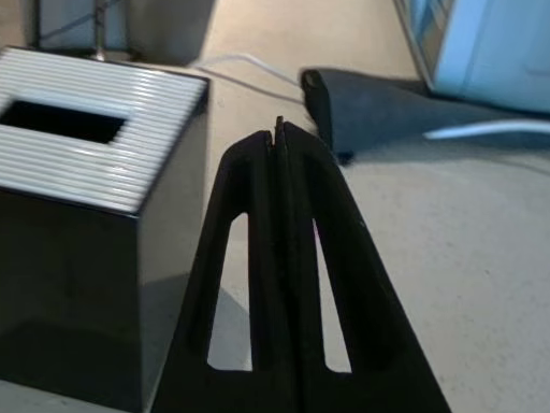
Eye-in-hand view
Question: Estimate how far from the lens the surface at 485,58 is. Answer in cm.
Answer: 62.7 centimeters.

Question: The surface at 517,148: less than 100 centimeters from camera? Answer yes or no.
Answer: Yes.

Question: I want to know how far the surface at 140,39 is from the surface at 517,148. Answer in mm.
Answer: 1318 millimeters.

